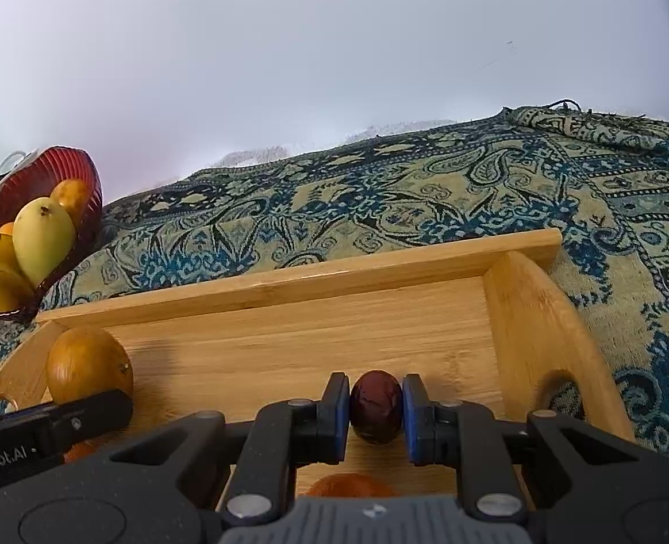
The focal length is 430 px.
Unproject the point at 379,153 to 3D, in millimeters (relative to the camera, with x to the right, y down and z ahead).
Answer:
(41, -113, 399)

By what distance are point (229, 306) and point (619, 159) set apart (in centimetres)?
30.9

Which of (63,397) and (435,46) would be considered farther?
(435,46)

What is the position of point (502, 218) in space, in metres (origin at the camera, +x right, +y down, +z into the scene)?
(0.107, -0.035, 0.259)

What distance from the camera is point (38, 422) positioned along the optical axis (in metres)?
0.120

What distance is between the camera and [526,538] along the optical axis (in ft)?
0.148

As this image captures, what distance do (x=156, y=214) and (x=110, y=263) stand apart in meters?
0.114

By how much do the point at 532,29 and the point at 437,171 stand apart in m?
0.236

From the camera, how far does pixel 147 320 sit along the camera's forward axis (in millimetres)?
267

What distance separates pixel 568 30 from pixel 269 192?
14.66 inches

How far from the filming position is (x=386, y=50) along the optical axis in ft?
1.417

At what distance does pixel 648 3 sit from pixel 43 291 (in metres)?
0.728

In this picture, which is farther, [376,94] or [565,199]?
[376,94]

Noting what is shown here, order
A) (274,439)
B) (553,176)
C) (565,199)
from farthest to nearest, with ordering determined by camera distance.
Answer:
(553,176)
(565,199)
(274,439)

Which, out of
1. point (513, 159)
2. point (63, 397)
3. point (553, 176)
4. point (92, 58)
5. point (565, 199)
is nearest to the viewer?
point (63, 397)

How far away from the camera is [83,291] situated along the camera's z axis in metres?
0.315

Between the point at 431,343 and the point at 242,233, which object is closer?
the point at 431,343

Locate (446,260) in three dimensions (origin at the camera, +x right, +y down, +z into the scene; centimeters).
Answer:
(5.6, -0.6, 20.8)

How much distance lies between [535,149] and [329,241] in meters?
0.193

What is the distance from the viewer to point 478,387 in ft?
0.548

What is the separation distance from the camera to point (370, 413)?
13.2 cm

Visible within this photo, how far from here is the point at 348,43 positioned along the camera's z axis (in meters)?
0.433

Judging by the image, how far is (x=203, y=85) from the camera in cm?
48.8
